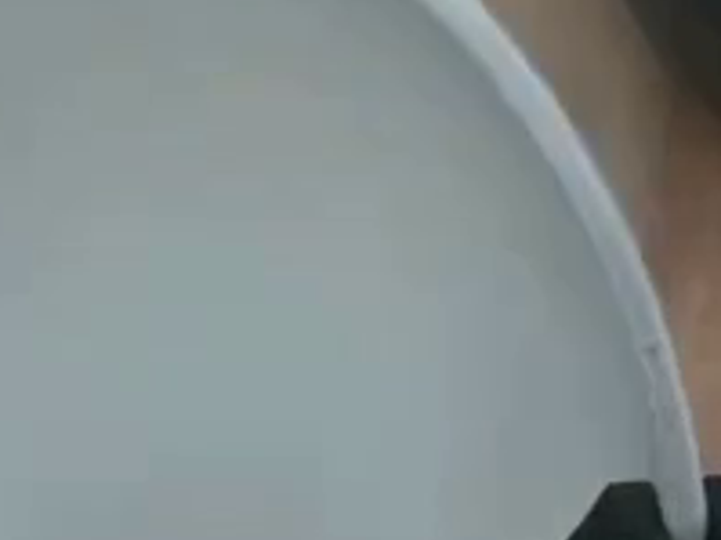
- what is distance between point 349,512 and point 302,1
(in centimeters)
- 5.6 centimeters
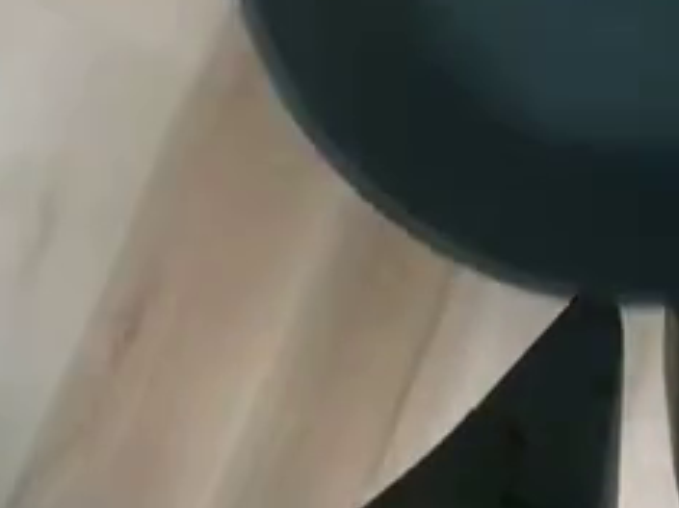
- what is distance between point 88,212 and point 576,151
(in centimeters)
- 11.8 centimeters
